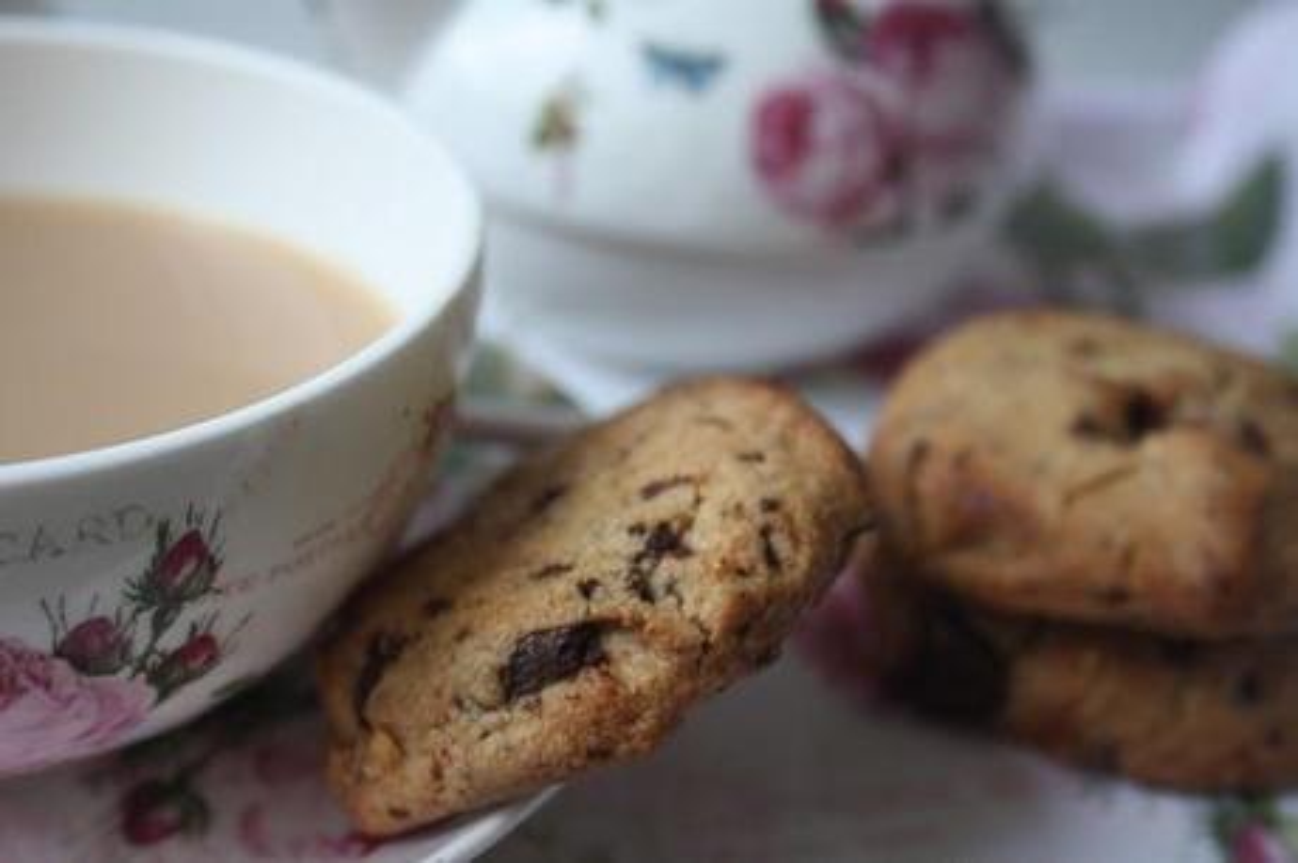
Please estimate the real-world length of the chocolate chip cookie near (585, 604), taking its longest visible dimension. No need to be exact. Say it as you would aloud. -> seven centimetres
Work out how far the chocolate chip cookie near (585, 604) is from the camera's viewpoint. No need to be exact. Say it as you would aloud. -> twenty-eight centimetres
